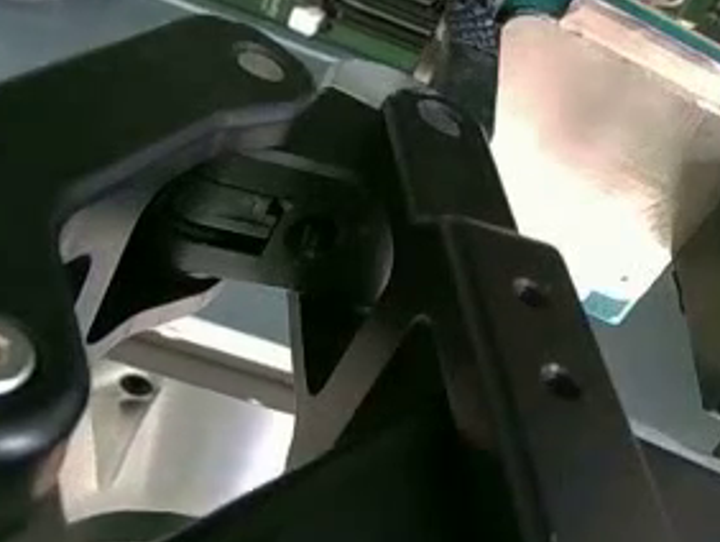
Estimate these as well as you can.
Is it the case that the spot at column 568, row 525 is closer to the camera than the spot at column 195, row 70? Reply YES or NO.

YES

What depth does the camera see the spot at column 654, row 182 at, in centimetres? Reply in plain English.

In this image, the depth of the spot at column 654, row 182 is roughly 14.5cm.

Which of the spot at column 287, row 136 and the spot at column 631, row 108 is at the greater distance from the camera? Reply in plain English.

Ranking the spot at column 287, row 136 and the spot at column 631, row 108 by depth, the farther comes out as the spot at column 631, row 108.

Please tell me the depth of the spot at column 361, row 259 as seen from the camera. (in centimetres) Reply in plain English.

The spot at column 361, row 259 lies at roughly 10.9cm from the camera.

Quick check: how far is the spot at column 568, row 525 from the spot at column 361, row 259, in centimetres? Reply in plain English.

Straight-line distance, the spot at column 568, row 525 to the spot at column 361, row 259: 4.9cm.

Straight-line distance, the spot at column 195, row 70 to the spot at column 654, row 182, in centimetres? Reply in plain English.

From the spot at column 195, row 70 to the spot at column 654, row 182 it is 7.4cm.

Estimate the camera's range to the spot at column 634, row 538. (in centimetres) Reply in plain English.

The distance between the camera and the spot at column 634, row 538 comes out to 6.5cm.

